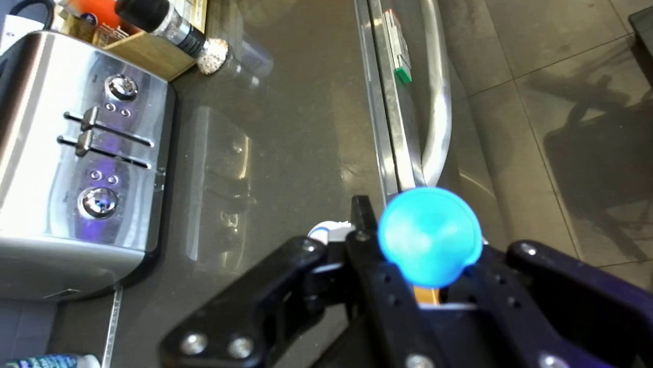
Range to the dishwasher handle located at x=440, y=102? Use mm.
430

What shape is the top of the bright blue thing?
Round, like a disc

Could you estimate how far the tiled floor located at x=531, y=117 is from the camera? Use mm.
1142

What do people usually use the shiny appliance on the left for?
It is used for toasting bread.

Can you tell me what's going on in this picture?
A black gripper holds a round blue object above a dark kitchen counter with a silver toaster on it, next to a grey tiled floor.

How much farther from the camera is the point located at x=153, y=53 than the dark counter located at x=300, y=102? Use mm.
145

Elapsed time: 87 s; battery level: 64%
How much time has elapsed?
87 seconds

